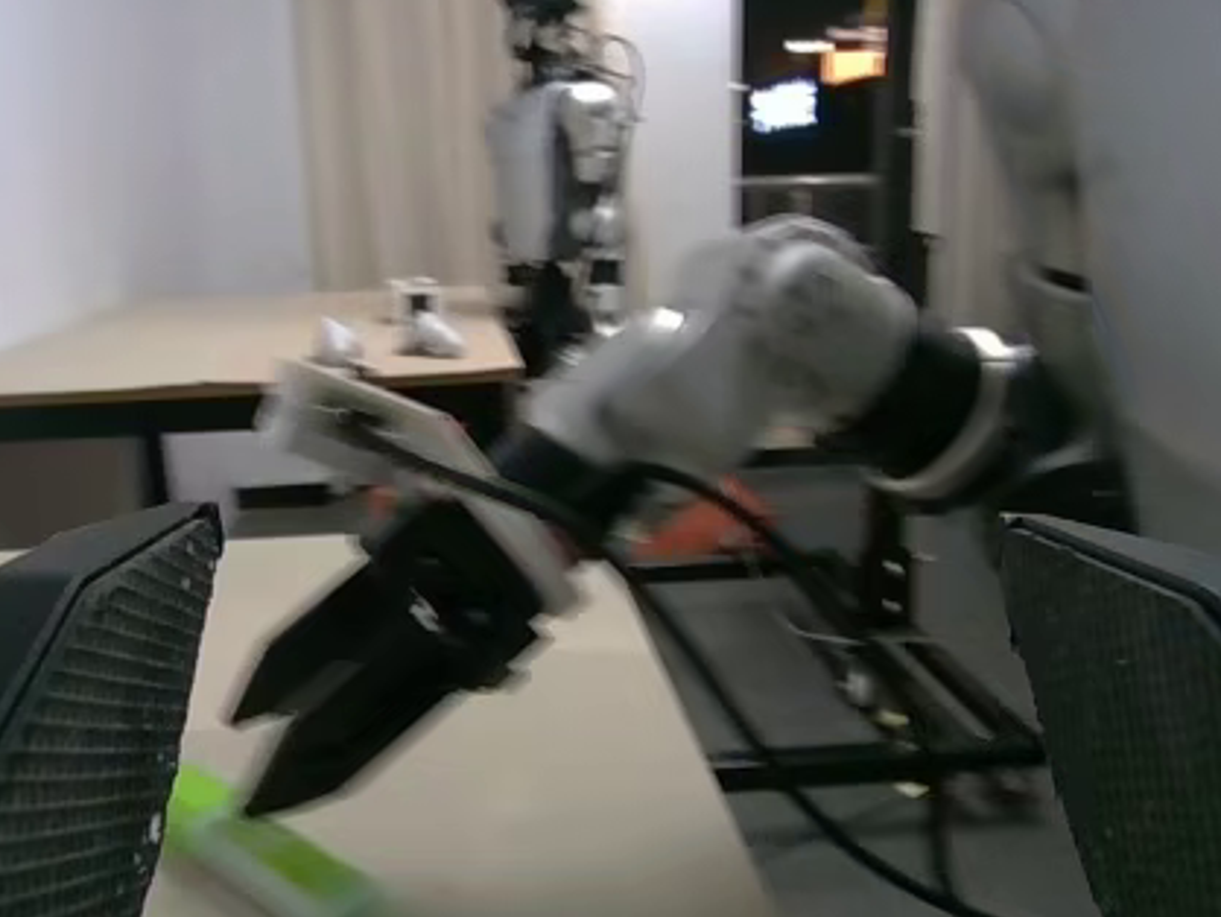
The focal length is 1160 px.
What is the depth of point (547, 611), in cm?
34.9
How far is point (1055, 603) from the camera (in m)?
0.095
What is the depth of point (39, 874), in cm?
6.8
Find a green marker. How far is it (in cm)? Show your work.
Position in the image: (267, 854)
Edges: (245, 897), (290, 829)
Span in the image = sqrt((290 - 245)**2 + (897 - 829)**2) = 82 px
Physical span ~ 2.5 cm
Depth = focal length * physical span / span in the image = 1160 * 2.5 / 82 = 35.4 cm
